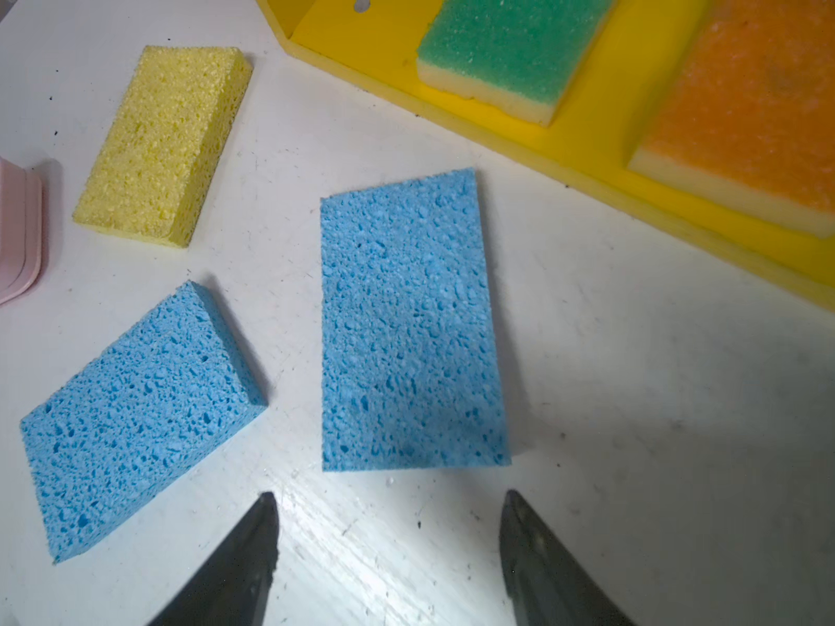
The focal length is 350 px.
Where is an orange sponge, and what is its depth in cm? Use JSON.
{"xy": [770, 135], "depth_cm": 11.9}
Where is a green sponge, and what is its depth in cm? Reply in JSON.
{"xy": [502, 50], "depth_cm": 15.1}
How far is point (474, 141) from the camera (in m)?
0.179
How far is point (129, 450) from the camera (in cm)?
17.0
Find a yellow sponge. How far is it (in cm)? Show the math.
Pixel: (154, 168)
Endpoints: (128, 237), (197, 48)
Apparent size = sqrt((197 - 128)^2 + (237 - 48)^2) = 201 px
True size: about 12.1 cm
Depth = focal length * true size / apparent size = 350 * 12.1 / 201 = 21.1 cm
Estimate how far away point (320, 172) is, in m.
0.198
